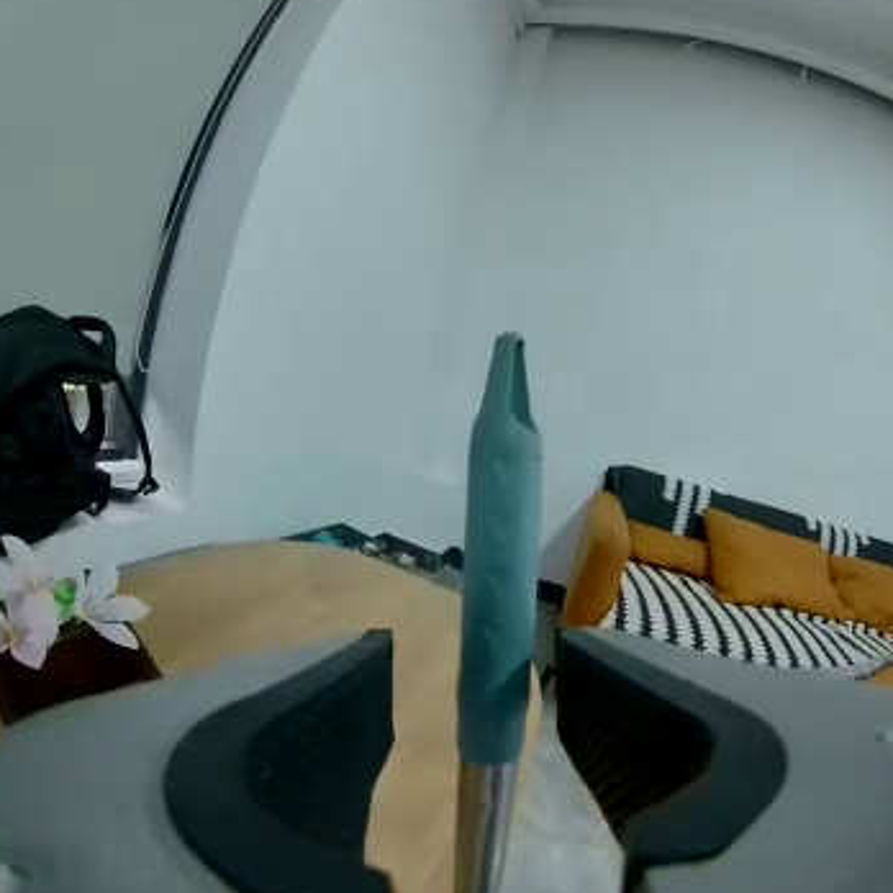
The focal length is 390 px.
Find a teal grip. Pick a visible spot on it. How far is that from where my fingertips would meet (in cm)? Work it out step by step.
Where the fingertips would meet: pixel (495, 625), depth ≈ 11.0 cm
Teal grip: pixel (506, 447), depth ≈ 9.4 cm
Ahead = object depth - fingertip depth = 9.4 - 11.0 = -1.6 cm
Right of the fingertips ≈ 0.1 cm
Down from the fingertips ≈ -5.3 cm
Distance = √(ahead² + right² + down²) = √((-1.6)² + 0.1² + (-5.3)²) = 5.5 cm
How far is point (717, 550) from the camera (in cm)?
109.7
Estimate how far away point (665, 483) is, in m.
1.354
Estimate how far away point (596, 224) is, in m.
1.411
